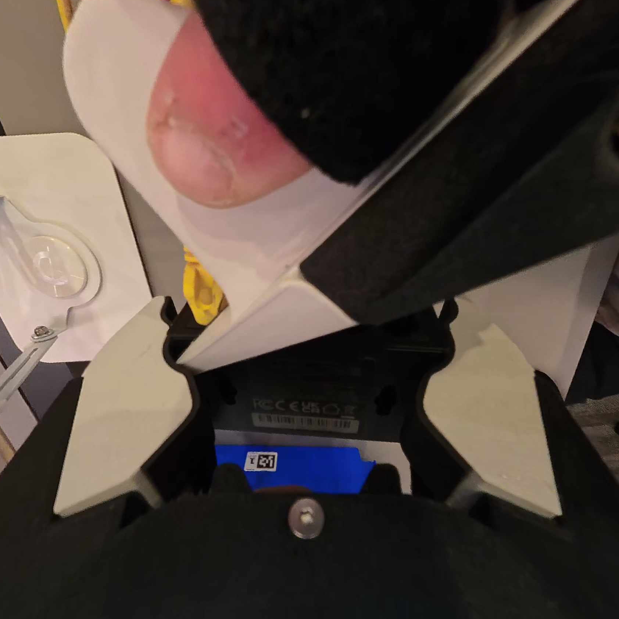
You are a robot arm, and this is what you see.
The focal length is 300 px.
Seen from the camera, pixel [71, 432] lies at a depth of 6.6 cm.
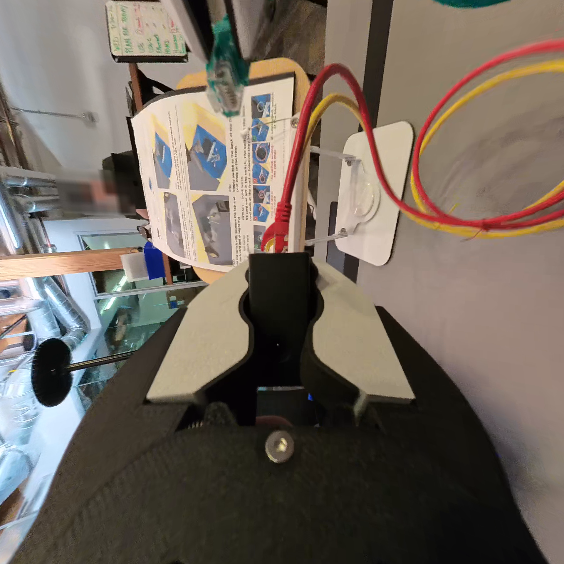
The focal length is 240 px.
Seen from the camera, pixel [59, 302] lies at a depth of 292.5 cm.
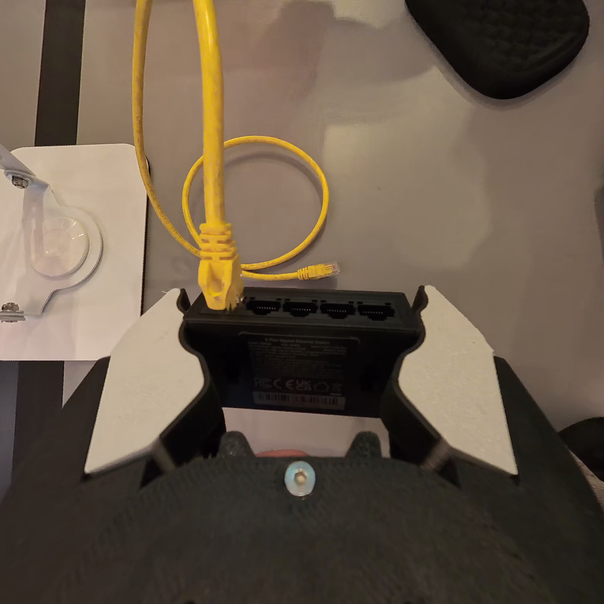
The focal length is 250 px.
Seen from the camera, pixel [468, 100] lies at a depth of 26.3 cm.
